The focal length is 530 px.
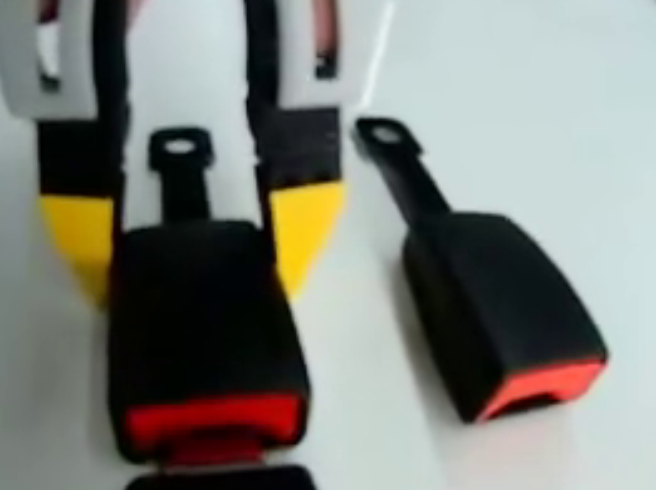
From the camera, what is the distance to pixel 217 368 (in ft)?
0.40

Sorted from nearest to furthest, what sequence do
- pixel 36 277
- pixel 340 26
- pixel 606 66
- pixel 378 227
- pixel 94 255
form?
pixel 340 26, pixel 94 255, pixel 36 277, pixel 378 227, pixel 606 66

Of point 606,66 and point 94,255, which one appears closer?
point 94,255

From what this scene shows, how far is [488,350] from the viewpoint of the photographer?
0.14 m

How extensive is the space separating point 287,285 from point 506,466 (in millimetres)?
88

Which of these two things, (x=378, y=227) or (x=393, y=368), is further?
(x=378, y=227)

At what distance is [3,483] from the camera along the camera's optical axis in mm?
112

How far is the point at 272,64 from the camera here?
121mm

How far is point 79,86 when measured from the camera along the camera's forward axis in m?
0.11

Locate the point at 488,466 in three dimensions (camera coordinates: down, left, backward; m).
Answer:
(0.064, -0.052, -0.146)

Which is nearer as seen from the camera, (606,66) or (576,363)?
(576,363)

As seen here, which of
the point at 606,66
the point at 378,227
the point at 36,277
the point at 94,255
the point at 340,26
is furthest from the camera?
the point at 606,66

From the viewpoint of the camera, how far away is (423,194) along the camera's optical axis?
0.21 meters

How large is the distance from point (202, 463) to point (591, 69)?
449mm

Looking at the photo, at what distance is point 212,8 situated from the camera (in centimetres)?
34.6

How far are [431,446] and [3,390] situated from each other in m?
0.13

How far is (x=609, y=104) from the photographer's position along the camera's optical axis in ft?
1.20

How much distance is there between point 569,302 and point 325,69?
10.1cm

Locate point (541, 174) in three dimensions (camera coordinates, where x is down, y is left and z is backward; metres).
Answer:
(-0.039, -0.113, -0.263)

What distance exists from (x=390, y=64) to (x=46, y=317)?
0.25 m

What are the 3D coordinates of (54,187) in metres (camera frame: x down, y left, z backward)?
(-0.017, 0.071, -0.127)

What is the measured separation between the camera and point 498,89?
0.33m

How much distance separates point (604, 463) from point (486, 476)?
0.165ft
